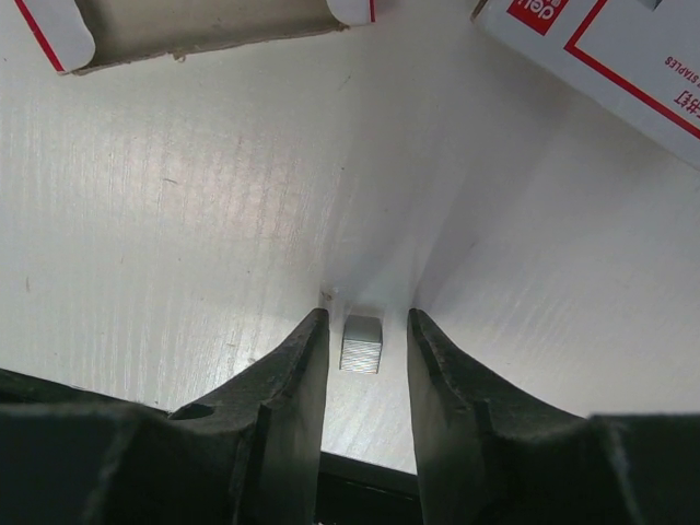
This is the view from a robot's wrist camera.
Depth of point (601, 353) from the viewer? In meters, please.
0.153 meters
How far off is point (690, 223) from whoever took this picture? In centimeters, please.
12.9 centimeters
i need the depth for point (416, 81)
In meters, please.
0.116 meters
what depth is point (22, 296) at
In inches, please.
6.2 inches
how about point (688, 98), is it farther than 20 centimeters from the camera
no
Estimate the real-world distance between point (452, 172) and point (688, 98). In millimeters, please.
56 millimeters
